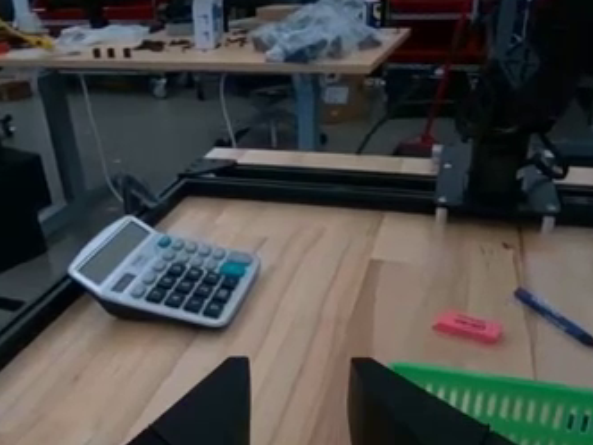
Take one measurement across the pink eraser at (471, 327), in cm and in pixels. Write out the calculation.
Actual size: about 5.0 cm
Edges: (436, 319), (502, 335)
Size in the image = sqrt((502 - 436)^2 + (335 - 319)^2) = 68 px
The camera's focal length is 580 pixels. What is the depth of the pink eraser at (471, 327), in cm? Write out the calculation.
Depth = focal length * actual size / size in the image = 580 * 5.0 / 68 = 42.6 cm
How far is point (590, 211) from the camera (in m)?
0.585
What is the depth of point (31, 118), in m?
3.853
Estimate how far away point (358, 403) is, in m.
0.095
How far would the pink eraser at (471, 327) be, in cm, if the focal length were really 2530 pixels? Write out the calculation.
Depth = focal length * actual size / size in the image = 2530 * 5.0 / 68 = 186.0 cm
